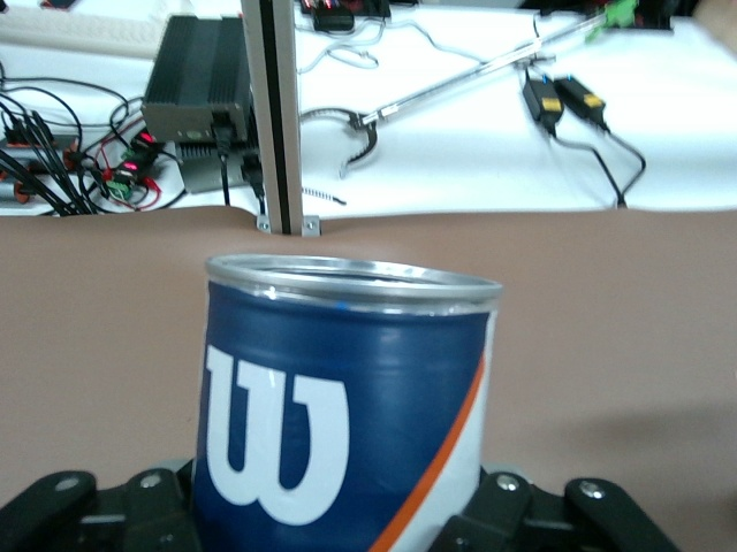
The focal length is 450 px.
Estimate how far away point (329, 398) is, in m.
0.08
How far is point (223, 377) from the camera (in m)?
0.09
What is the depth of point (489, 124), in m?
0.77
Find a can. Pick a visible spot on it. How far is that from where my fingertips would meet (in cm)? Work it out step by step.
Where the fingertips would meet: at (344, 449), depth ≈ 16.4 cm
Can: at (347, 367), depth ≈ 8.4 cm
Ahead = object depth - fingertip depth = 8.4 - 16.4 = -8.0 cm
Right of the fingertips ≈ 0.6 cm
Down from the fingertips ≈ -4.6 cm
Total distance = √(ahead² + right² + down²) = √((-8.0)² + 0.6² + (-4.6)²) = 9.2 cm
